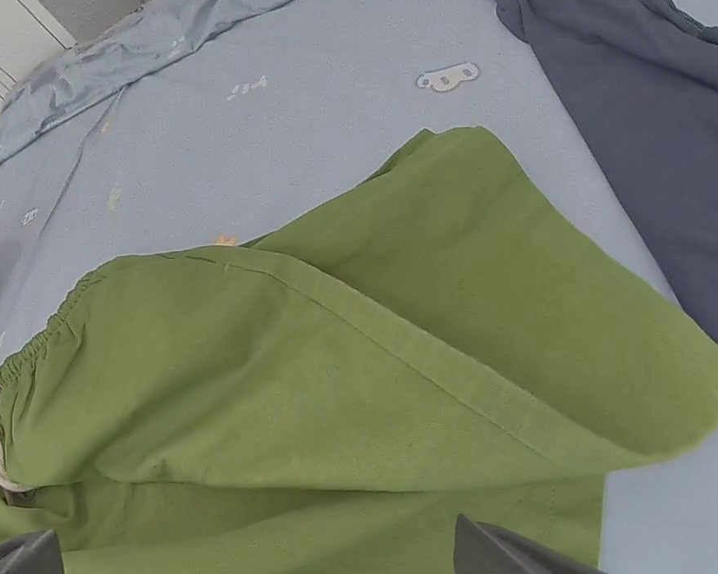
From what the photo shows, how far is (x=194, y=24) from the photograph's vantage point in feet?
1.943

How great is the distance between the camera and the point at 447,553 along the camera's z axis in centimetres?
16.9

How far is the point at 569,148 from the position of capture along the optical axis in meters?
0.273

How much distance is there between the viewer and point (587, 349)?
19.4 centimetres

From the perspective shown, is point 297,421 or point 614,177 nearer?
point 297,421

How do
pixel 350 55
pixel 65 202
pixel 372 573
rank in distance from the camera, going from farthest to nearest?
pixel 65 202
pixel 350 55
pixel 372 573

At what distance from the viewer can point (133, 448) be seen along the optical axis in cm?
21.9

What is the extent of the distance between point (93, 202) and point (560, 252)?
0.493 meters

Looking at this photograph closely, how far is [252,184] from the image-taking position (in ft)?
1.164

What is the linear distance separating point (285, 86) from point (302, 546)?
1.381ft

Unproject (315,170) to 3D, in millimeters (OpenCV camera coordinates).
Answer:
(-33, -93, 337)

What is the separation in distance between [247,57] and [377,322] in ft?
1.522

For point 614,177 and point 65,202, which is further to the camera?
point 65,202

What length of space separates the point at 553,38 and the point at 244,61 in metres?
0.364

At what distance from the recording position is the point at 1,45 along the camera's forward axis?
98.9cm

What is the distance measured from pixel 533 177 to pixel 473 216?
0.186 feet

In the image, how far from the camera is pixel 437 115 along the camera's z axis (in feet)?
1.071

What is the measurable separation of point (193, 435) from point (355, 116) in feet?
0.931

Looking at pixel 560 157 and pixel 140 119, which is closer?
pixel 560 157

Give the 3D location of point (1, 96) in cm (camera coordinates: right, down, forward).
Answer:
(-126.6, -75.9, 114.7)

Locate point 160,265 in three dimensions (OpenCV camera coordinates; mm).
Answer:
(-142, -18, 285)

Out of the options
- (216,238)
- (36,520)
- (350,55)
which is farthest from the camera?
(350,55)

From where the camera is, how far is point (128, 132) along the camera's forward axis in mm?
524
